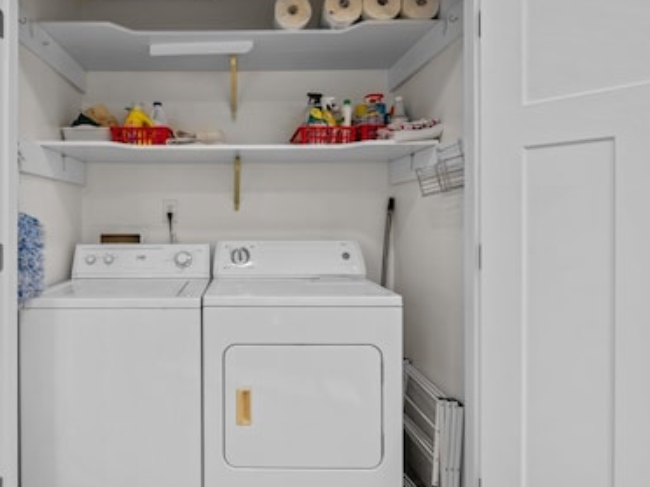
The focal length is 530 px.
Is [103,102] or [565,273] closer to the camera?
[565,273]

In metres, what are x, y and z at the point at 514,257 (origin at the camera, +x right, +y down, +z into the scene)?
(0.50, 0.04, 1.57)

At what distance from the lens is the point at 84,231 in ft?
8.21

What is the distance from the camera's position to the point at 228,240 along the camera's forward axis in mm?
2614

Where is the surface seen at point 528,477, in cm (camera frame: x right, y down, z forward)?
(53, 63, 158)

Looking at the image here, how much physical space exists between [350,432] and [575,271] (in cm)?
90

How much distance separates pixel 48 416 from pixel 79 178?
3.69 feet

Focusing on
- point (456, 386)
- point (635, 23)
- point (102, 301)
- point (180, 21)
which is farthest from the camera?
point (180, 21)

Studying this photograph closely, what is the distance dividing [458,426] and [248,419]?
0.73 m

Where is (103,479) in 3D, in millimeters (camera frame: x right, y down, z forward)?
(-775, 824, 1790)

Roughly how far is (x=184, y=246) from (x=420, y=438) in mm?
1275

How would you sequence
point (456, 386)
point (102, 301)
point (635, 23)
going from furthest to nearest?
1. point (456, 386)
2. point (102, 301)
3. point (635, 23)

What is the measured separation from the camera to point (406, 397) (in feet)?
7.91

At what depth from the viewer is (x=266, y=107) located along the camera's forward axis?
266 centimetres

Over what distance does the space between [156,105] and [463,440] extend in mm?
1869

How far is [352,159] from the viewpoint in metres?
2.62

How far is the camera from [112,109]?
8.32ft

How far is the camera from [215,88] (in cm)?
260

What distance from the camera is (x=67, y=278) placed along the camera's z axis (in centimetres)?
231

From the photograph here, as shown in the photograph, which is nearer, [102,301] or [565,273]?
[565,273]

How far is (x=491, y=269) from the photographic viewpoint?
1.63 metres

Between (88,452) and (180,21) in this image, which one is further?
(180,21)

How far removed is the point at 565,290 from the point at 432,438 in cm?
90
